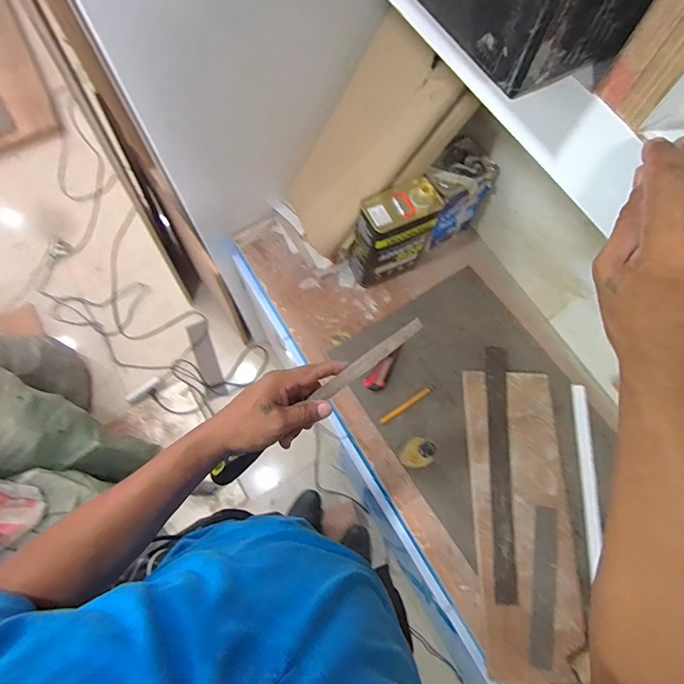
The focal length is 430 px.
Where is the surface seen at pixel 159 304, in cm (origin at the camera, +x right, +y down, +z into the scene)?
(-82.2, -16.9, 192.4)

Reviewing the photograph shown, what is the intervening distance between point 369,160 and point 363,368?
585mm

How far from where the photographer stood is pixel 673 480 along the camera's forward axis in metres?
0.26

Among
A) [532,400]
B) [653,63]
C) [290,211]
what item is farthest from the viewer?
[290,211]

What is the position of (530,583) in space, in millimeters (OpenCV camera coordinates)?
(380, 487, 861)

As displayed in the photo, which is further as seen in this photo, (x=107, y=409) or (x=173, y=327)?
(x=173, y=327)

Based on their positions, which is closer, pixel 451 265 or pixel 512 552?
pixel 512 552

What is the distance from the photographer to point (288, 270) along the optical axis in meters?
1.12

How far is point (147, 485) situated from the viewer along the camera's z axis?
16.78 inches

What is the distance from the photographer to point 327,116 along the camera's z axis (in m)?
0.93

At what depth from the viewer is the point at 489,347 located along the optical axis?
1026mm

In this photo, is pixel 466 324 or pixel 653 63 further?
pixel 466 324

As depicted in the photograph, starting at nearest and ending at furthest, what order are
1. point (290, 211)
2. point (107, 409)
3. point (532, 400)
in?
point (532, 400) → point (290, 211) → point (107, 409)

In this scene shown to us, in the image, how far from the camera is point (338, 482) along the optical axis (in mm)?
1757

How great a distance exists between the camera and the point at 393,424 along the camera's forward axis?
960mm

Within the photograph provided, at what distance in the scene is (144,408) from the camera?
1.78 metres

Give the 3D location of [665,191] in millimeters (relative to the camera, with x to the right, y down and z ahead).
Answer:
(173, -80, 228)

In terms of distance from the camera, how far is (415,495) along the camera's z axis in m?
0.93

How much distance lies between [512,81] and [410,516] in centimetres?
85.6

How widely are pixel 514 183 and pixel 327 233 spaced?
0.44 metres

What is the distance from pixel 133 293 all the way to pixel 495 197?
160.4cm

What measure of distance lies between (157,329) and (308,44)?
1448 mm

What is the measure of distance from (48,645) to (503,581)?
2.771 ft
